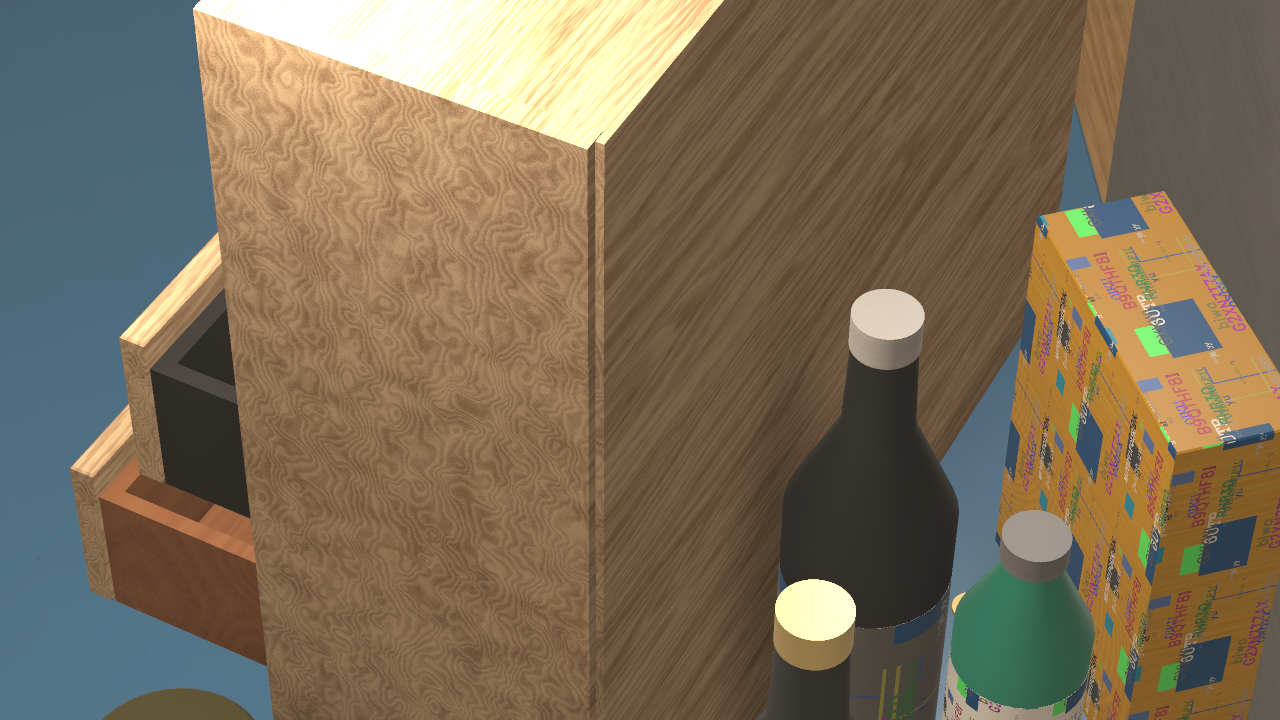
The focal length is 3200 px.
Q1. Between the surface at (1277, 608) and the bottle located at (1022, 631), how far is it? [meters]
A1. 0.98 m

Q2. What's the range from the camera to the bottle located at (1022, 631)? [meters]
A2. 1.37 m

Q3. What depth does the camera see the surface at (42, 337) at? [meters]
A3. 1.72 m

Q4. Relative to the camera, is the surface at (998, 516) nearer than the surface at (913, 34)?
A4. no

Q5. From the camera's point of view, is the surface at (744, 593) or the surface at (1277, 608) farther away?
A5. the surface at (1277, 608)

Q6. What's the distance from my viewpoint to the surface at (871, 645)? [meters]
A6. 1.39 m

